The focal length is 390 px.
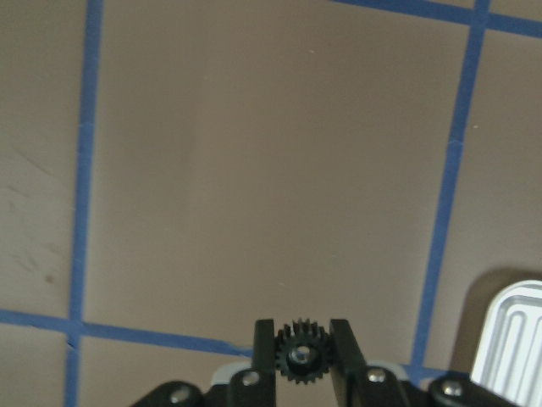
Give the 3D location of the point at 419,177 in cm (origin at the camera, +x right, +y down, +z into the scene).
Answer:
(9.5, -1.7, 25.5)

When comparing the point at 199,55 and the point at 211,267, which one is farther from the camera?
the point at 211,267

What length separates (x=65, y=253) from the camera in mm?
259

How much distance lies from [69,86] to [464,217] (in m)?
0.27

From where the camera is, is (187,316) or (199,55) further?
(187,316)

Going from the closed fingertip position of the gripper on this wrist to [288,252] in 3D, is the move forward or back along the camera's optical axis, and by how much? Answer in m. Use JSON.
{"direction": "forward", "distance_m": 0.101}

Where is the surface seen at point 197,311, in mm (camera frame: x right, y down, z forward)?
(-51, 73, 266)

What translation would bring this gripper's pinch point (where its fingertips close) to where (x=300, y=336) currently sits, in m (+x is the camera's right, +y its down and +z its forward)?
(-0.002, -0.012, -0.023)

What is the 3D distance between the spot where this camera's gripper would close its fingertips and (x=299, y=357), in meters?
0.03

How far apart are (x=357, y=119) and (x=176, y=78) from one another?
0.381 feet

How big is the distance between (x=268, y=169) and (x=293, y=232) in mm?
45

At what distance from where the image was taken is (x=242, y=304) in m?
0.27

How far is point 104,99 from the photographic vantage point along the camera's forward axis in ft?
0.80

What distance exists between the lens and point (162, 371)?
27.2 centimetres

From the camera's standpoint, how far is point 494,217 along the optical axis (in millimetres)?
260

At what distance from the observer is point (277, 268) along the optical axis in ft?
0.86

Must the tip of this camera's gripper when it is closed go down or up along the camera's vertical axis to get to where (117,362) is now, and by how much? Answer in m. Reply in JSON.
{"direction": "down", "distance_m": 0.052}

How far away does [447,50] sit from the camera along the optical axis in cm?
24.4

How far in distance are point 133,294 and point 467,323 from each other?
8.98 inches

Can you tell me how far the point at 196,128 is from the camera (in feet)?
0.81

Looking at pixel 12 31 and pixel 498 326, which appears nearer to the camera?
pixel 12 31

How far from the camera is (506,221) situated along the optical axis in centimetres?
26.1

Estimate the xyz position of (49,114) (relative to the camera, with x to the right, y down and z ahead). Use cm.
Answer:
(-14.0, -5.6, 24.6)

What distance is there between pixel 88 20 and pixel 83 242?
13.8cm

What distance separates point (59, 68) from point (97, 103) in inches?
1.21
